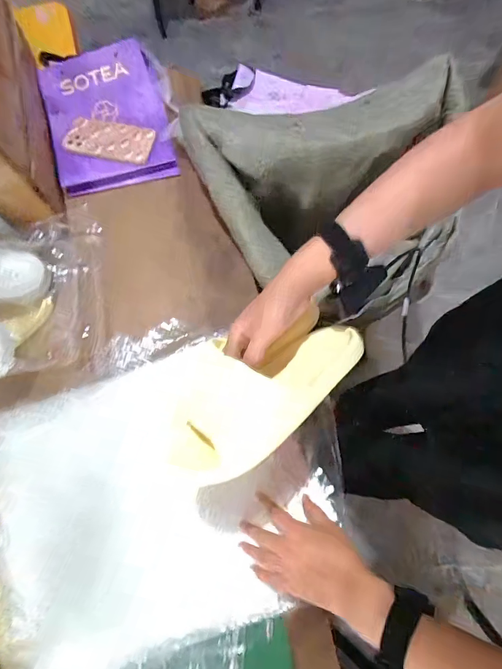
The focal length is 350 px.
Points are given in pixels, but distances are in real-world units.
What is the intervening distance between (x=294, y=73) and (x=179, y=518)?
204.4 cm

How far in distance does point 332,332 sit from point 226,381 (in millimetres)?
138

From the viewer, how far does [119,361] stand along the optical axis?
0.547 m

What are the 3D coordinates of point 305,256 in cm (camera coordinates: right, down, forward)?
(5.6, -8.0, 36.1)

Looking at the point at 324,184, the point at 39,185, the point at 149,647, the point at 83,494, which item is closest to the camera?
the point at 149,647

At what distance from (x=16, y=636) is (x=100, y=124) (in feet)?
2.516

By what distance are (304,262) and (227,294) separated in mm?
255

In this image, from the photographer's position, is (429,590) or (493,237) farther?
(493,237)

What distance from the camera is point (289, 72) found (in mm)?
1782

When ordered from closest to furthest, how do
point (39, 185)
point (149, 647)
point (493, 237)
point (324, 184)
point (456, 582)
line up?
point (149, 647) → point (39, 185) → point (324, 184) → point (456, 582) → point (493, 237)

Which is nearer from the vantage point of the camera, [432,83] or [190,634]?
[190,634]

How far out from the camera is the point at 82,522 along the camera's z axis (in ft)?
1.491

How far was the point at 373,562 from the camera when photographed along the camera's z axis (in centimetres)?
106.9

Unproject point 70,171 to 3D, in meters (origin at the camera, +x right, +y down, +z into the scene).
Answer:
(-0.326, -0.295, 0.639)

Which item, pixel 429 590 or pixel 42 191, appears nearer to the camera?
pixel 42 191

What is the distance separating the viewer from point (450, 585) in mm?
1009

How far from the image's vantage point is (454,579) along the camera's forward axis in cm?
100.9

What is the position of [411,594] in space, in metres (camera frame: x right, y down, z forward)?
(0.149, 0.241, 0.327)

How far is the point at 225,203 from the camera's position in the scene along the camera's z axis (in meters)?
0.575

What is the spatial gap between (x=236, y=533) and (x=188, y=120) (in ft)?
2.097

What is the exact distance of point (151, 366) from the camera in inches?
21.70

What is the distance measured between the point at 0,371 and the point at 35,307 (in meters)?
0.128

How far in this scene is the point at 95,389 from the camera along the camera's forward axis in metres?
0.526
